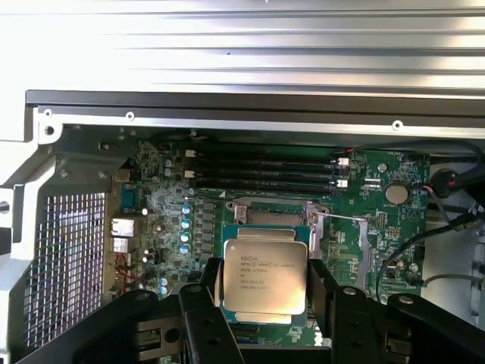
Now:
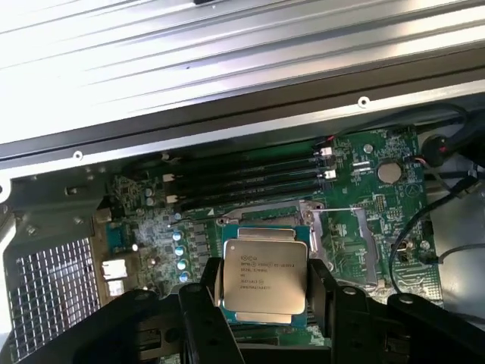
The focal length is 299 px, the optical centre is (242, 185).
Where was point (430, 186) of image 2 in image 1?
[431, 214]
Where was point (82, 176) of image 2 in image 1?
[116, 135]
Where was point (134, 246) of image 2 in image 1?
[144, 210]
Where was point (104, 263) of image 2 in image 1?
[114, 220]
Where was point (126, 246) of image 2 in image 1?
[135, 208]
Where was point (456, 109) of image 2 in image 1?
[474, 149]
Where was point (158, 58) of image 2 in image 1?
[202, 38]
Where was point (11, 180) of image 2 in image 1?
[63, 124]
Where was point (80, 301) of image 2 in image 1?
[88, 249]
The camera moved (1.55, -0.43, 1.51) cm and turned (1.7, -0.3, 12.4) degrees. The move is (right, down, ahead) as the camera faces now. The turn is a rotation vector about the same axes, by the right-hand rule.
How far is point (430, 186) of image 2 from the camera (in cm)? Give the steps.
In image 1: (431, 214)
Lens distortion: small
Corrected for the turn = (431, 214) rotated by (-1.7, 0.3, -12.4) degrees = (436, 181)
Shift in x = 436 - 430 = 6 px, too small to triangulate
Depth ~ 28.4 cm
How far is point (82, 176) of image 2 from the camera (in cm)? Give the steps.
In image 1: (116, 135)
Lens distortion: small
Corrected for the turn = (116, 135) rotated by (-1.7, 0.3, -12.4) degrees = (111, 172)
Shift in x = 111 - 82 = 29 px
Pixels from centre = 111 - 242 = -131 px
Depth = (focal length * move right - pixels from centre * move ahead) / shift = (299 * 1.55 - (-131) * 1.51) / 29 = (463.45 - (-197.81)) / 29 = 661.26 / 29 = 22.8 cm
